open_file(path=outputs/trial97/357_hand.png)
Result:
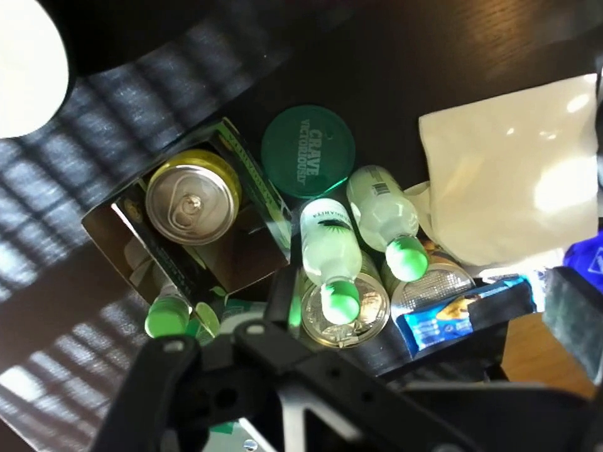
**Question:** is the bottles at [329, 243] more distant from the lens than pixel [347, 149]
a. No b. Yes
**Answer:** a

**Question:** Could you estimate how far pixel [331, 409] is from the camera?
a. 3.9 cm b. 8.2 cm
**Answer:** b

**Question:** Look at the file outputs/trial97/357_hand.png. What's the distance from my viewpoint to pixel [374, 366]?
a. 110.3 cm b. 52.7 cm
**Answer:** b

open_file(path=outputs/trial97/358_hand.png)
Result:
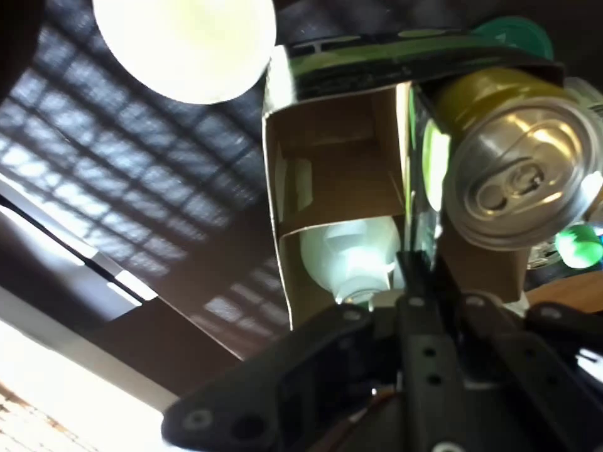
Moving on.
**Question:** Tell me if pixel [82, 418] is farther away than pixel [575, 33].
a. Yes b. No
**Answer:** a

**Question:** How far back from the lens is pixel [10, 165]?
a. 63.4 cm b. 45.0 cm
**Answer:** b

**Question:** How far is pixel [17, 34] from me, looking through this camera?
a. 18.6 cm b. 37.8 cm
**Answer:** b

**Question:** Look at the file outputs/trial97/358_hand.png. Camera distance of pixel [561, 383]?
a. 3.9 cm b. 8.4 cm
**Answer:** b

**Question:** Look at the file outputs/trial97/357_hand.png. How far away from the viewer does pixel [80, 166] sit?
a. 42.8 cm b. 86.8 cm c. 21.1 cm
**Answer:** a

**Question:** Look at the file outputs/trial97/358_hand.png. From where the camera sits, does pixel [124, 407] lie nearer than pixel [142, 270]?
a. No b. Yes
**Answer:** a

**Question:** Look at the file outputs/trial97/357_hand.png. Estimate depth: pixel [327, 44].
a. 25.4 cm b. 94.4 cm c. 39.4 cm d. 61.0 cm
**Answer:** c

